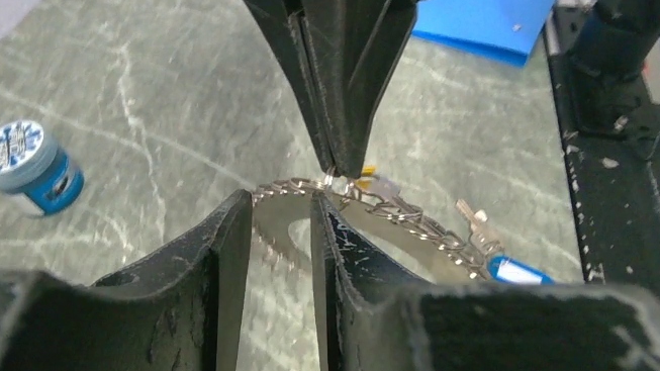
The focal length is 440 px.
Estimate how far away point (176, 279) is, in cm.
7.2
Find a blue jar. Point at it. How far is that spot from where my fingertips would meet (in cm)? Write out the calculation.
Where the fingertips would meet: pixel (280, 197), depth: about 14.9 cm
Blue jar: pixel (26, 166), depth: about 36.6 cm
Forward = object depth - fingertip depth = 36.6 - 14.9 = 21.7 cm
Right of the fingertips: about -22.3 cm
Down from the fingertips: about -0.1 cm
Distance = sqrt(forward^2 + right^2 + down^2) = sqrt(21.7^2 + (-22.3)^2 + (-0.1)^2) = 31.1 cm
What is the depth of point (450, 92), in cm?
45.8
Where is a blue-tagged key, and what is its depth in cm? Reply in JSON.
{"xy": [511, 272], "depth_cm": 33.0}
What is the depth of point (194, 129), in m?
0.462
